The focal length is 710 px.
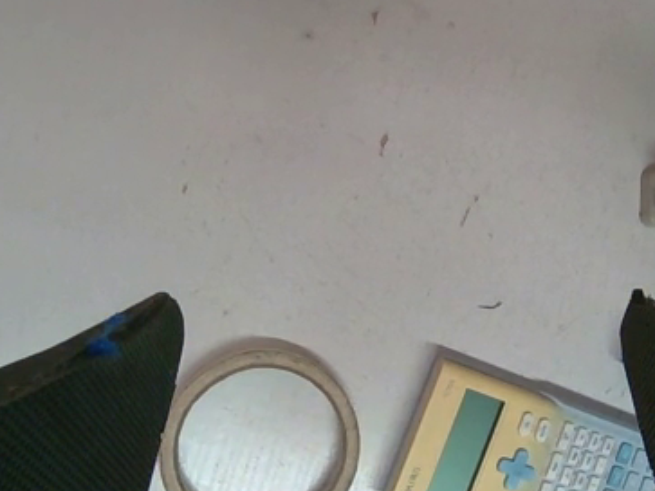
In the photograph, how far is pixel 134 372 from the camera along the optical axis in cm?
13.0

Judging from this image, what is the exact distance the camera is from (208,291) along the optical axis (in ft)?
1.113

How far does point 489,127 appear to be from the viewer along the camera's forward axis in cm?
36.0

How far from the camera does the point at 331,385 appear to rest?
34.3 cm

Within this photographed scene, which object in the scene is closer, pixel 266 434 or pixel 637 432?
pixel 266 434

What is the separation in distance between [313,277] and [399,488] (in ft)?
0.365

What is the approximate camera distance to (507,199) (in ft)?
1.192

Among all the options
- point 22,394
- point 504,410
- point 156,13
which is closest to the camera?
point 22,394

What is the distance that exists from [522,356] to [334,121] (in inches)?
6.18

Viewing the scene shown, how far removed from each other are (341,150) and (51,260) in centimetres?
14.0

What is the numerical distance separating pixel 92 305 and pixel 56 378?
23.7 cm

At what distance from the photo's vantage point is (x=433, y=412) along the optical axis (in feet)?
1.139

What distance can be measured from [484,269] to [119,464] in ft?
0.878

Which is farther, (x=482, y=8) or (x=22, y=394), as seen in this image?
(x=482, y=8)

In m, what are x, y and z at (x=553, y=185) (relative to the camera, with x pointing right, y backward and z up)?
(0.120, -0.368, 0.032)

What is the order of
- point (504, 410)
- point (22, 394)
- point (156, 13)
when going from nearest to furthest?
point (22, 394), point (156, 13), point (504, 410)

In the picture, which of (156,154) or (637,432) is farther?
(637,432)

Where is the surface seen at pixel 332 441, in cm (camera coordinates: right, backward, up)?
(0.3, -35.2, -9.6)

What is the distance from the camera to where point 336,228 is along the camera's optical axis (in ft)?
1.143

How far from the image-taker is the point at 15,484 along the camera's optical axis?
9.2 centimetres

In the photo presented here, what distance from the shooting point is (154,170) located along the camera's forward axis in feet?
1.090

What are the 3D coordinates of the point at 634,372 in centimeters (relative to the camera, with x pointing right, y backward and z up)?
(6.1, -13.7, -2.6)

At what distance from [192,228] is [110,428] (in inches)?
8.74
